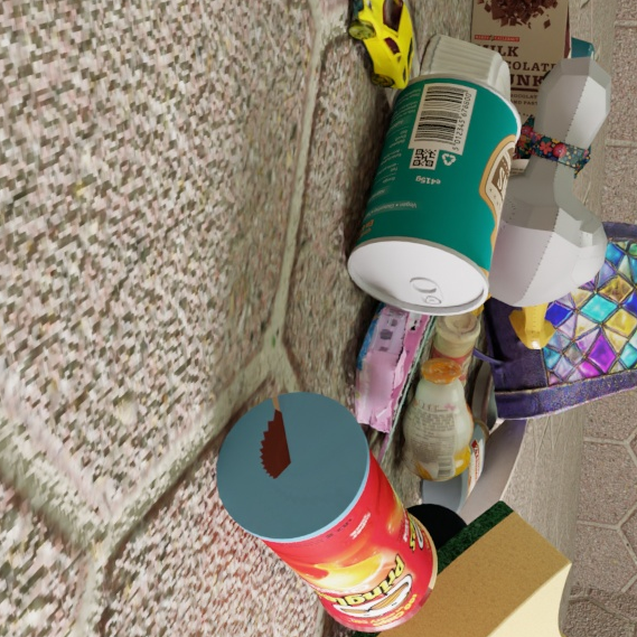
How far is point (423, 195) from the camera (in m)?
0.696
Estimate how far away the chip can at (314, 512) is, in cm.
62.3
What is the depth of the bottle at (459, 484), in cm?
109.4
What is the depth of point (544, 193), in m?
0.871
